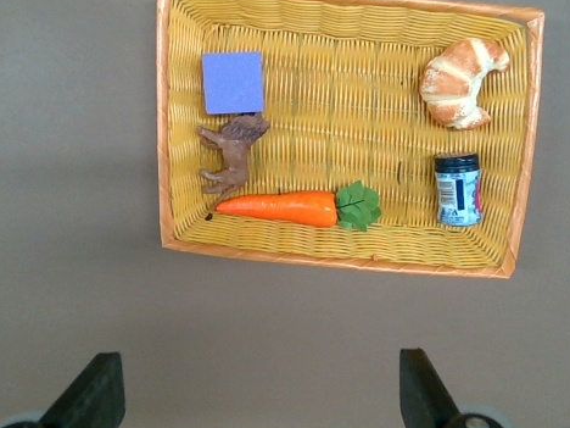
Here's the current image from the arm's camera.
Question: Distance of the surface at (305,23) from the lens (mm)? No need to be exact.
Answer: 497 mm

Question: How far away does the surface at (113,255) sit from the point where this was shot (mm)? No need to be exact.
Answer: 593 mm

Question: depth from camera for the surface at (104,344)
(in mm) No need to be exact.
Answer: 619 mm

